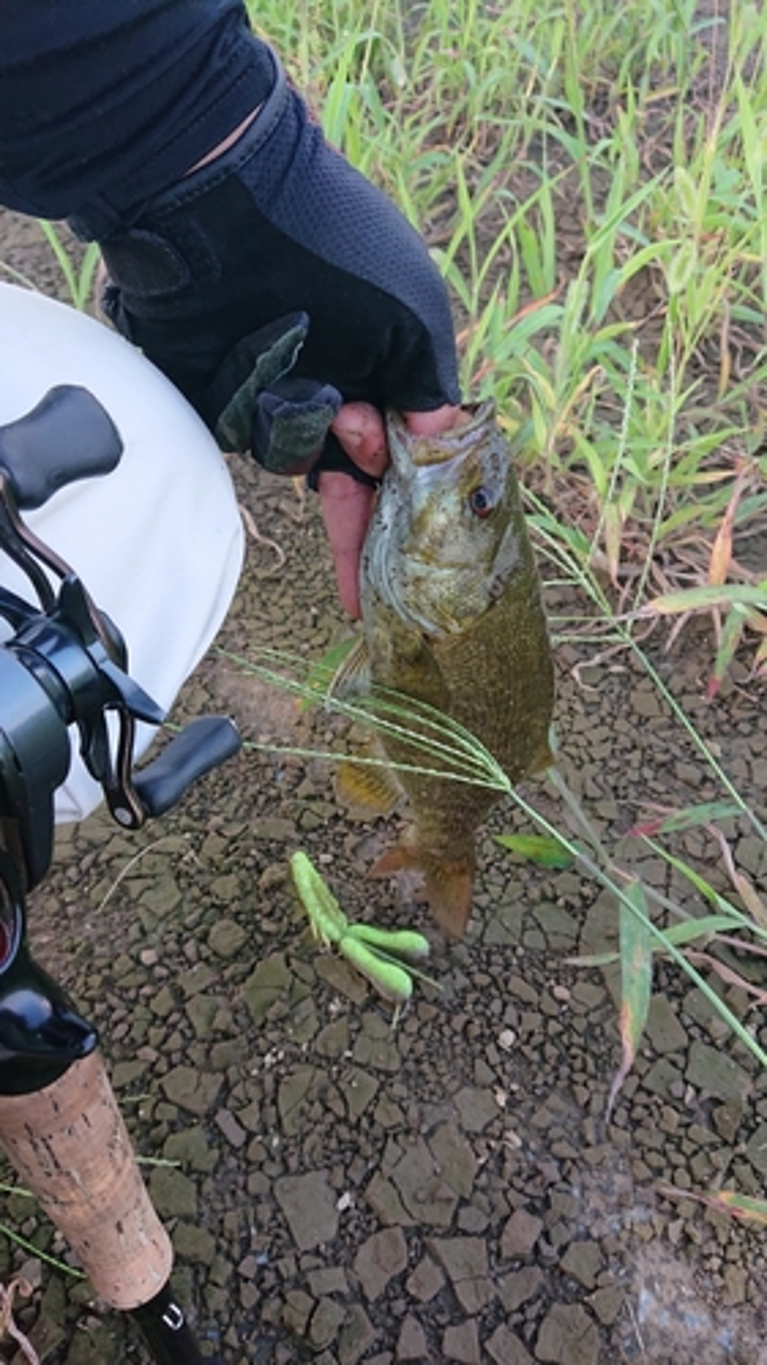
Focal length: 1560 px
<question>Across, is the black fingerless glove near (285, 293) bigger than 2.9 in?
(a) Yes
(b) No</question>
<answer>(a) Yes</answer>
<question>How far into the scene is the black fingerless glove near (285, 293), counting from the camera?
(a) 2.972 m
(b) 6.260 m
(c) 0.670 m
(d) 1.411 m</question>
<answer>(c) 0.670 m</answer>
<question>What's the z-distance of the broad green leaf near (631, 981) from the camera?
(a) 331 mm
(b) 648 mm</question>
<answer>(b) 648 mm</answer>
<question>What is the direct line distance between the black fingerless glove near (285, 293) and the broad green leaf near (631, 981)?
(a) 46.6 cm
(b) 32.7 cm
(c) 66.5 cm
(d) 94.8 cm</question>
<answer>(b) 32.7 cm</answer>
